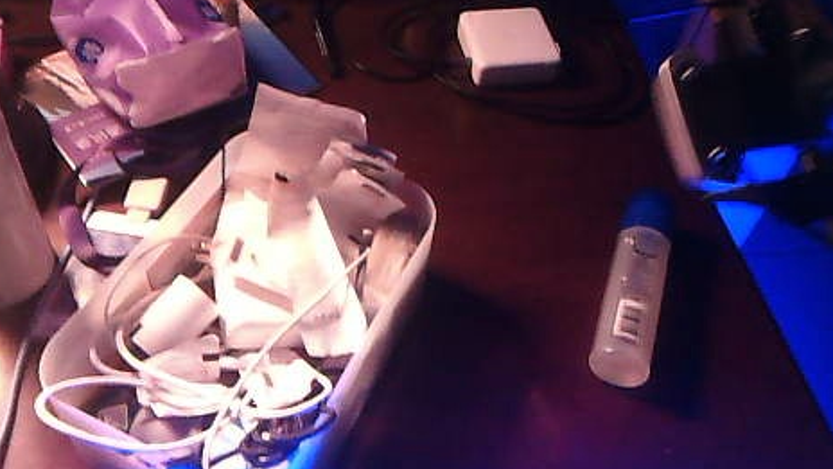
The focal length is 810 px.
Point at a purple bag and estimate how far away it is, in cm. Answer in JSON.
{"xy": [153, 45], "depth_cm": 60.2}
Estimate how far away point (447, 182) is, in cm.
64.8
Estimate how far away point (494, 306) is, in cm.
57.4
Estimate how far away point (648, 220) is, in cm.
58.9
